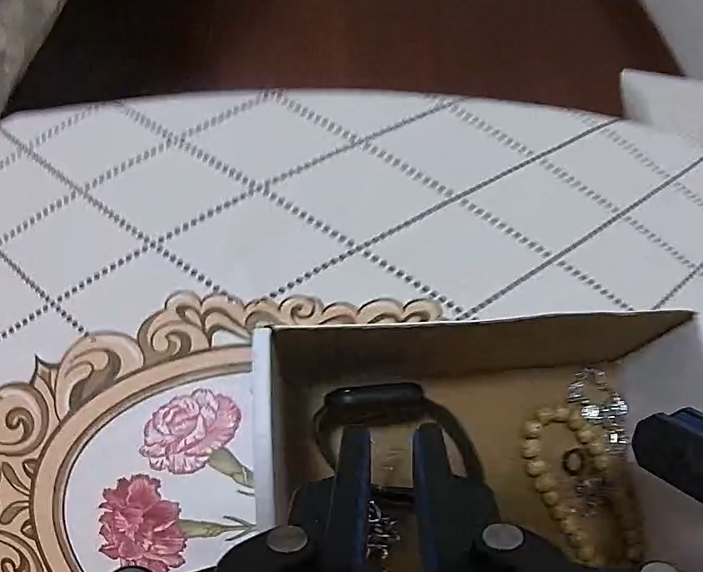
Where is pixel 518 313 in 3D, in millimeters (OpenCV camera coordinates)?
(83, 13, 246)

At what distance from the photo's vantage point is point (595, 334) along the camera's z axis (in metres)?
0.191

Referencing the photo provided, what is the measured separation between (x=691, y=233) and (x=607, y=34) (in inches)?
40.84

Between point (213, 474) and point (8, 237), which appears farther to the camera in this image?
point (8, 237)

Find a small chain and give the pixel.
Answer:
[378,543]

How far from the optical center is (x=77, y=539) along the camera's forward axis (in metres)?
0.190

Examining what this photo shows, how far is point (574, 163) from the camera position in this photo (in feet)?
0.942

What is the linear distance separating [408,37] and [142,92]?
0.531m

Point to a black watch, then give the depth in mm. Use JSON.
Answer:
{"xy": [374, 402], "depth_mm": 192}

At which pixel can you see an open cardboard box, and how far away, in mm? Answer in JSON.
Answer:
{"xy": [466, 342], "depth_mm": 184}

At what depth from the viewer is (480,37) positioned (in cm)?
96.7

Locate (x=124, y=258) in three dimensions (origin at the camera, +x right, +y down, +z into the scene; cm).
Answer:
(-11.6, -1.4, 24.4)

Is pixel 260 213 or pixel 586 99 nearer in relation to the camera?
pixel 260 213

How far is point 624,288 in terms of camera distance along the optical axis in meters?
0.257

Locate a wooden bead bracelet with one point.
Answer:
(547,470)

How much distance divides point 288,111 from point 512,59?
2.774 feet

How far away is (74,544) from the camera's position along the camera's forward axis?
0.619 ft

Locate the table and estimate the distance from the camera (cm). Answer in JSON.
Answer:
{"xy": [298, 173], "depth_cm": 26.9}

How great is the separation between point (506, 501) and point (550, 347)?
0.073m

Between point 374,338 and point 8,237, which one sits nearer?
point 374,338

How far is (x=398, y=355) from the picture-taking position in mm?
191

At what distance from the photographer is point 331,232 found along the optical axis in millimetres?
256
